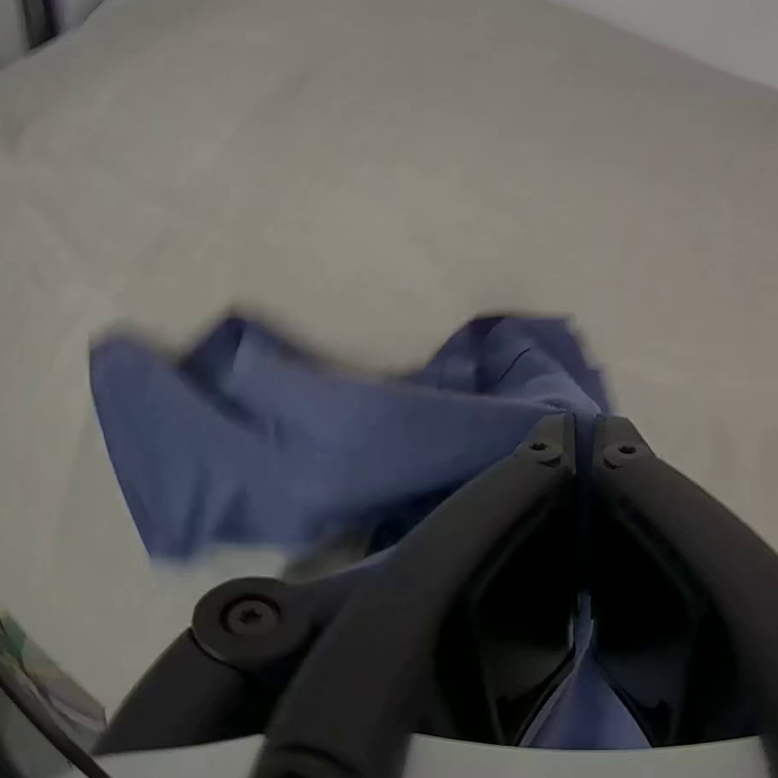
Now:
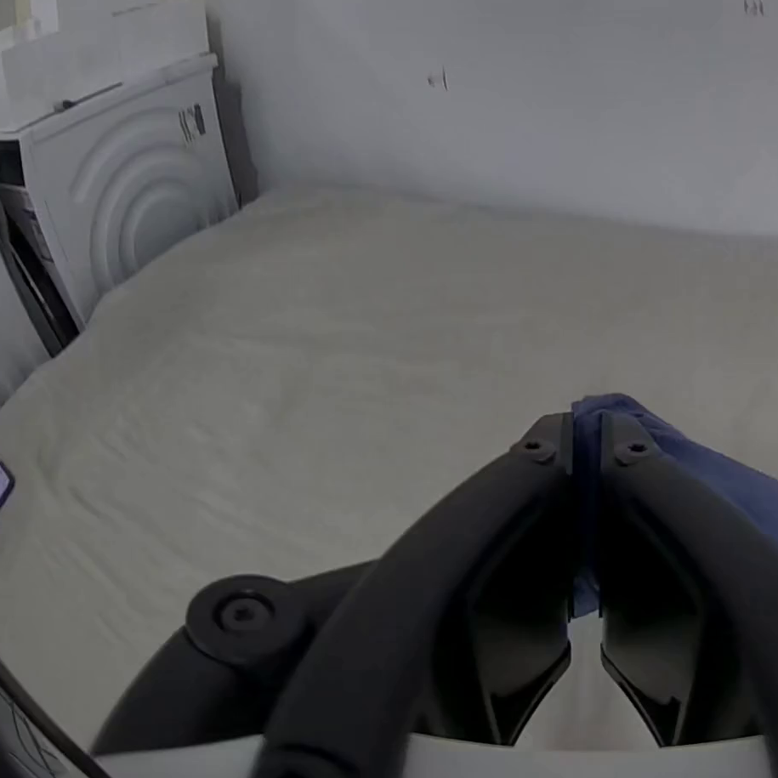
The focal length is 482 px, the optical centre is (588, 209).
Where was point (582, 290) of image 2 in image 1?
[599, 62]
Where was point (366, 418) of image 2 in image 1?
[388, 97]
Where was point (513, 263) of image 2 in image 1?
[535, 28]
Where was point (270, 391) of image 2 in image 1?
[287, 67]
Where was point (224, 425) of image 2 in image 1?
[230, 88]
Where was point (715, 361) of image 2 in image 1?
[716, 141]
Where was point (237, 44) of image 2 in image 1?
out of view
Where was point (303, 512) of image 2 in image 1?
[308, 161]
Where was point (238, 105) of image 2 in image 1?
out of view
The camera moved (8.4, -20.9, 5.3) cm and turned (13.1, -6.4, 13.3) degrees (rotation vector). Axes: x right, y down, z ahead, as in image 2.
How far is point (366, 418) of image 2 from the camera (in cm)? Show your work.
Same point in image 1: (388, 97)
Lens distortion: too large to triangulate
Depth by eye ≈ 50.5 cm
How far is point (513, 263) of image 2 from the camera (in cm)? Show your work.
Same point in image 1: (535, 28)
Lens distortion: too large to triangulate
Depth by eye ≈ 84.4 cm
